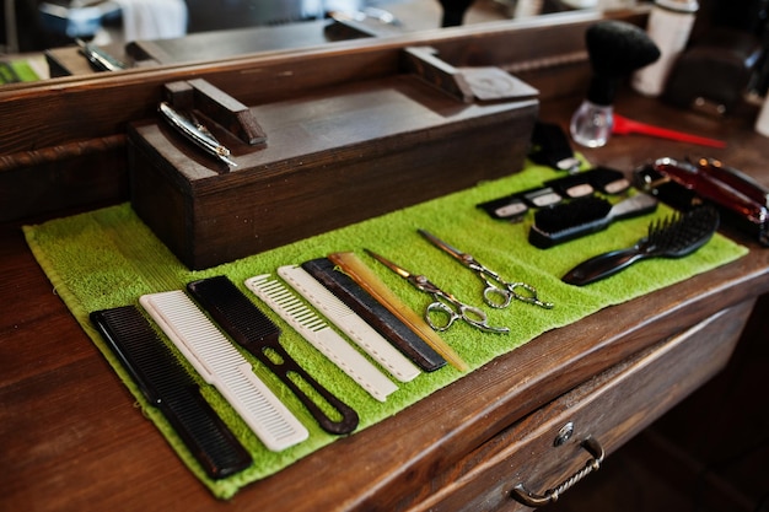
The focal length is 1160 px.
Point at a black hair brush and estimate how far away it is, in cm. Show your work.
Location: (651, 246)
Endpoints: (564, 281), (718, 217)
Size in the image = sqrt((718 - 564)^2 + (281 - 217)^2) = 167 px
Real size: about 15.7 cm
Distance from the camera = focal length * real size / size in the image = 1160 * 15.7 / 167 = 109.1 cm
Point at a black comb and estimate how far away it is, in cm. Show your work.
Location: (171, 391)
Endpoints: (107, 310), (236, 472)
Size in the image = sqrt((236 - 107)^2 + (472 - 310)^2) = 207 px
Real size: about 15.2 cm
Distance from the camera = focal length * real size / size in the image = 1160 * 15.2 / 207 = 85.2 cm
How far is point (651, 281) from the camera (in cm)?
103.8
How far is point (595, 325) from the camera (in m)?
0.972
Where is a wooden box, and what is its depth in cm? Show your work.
Location: (324, 162)
Endpoints: (136, 206), (534, 111)
Size in the image = sqrt((534 - 136)^2 + (206 - 111)^2) = 409 px
Real size: about 36.7 cm
Distance from the camera = focal length * real size / size in the image = 1160 * 36.7 / 409 = 104.1 cm
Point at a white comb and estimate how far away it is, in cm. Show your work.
Location: (224, 368)
Endpoints: (155, 294), (294, 443)
Size in the image = sqrt((294 - 155)^2 + (443 - 294)^2) = 204 px
Real size: about 15.3 cm
Distance from the camera = focal length * real size / size in the image = 1160 * 15.3 / 204 = 87.0 cm
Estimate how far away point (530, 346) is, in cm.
93.9
